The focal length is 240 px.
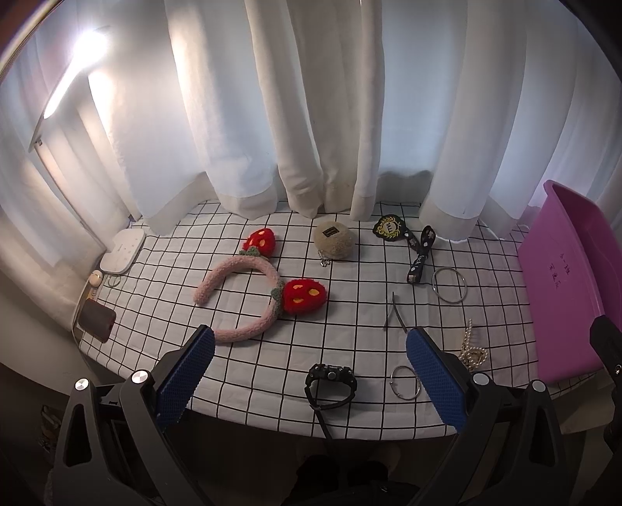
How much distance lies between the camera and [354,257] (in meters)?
0.425

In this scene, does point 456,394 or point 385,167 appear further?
point 385,167

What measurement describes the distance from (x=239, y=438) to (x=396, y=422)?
0.886m

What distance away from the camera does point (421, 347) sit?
94 millimetres

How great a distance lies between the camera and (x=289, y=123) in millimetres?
321

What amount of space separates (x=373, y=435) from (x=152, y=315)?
0.440m

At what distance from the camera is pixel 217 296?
403 mm

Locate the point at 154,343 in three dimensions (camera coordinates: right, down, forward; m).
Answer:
(-0.289, 0.154, 0.353)

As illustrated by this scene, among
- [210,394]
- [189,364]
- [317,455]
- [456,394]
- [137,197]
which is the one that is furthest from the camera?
[317,455]

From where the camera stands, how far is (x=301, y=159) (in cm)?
38.1

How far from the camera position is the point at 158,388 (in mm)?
62

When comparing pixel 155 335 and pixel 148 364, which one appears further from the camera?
pixel 155 335

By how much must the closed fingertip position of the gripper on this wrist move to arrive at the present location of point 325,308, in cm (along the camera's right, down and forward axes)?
(2.3, 4.3, 24.4)

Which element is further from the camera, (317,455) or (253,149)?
(317,455)

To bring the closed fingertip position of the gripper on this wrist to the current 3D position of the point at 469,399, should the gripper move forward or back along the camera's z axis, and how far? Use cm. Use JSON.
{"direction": "back", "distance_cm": 7.3}

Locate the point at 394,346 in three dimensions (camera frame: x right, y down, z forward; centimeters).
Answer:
(12.5, 13.0, 32.6)

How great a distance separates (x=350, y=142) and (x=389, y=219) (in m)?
0.171

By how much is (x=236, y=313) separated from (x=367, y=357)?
0.223 m

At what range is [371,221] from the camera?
47.1 centimetres

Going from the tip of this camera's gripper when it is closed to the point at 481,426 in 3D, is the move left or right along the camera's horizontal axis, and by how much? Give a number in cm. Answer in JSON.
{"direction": "right", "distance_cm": 4.9}

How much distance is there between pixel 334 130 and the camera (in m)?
0.342

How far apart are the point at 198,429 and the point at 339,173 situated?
1.174 metres

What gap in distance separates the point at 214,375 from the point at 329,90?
468mm

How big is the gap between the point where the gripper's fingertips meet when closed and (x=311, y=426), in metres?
0.239

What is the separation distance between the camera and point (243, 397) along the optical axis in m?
0.299

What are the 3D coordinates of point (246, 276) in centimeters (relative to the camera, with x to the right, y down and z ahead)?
(-11.8, 3.0, 42.3)

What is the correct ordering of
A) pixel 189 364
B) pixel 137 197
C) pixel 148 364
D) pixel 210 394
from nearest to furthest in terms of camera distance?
1. pixel 189 364
2. pixel 210 394
3. pixel 148 364
4. pixel 137 197
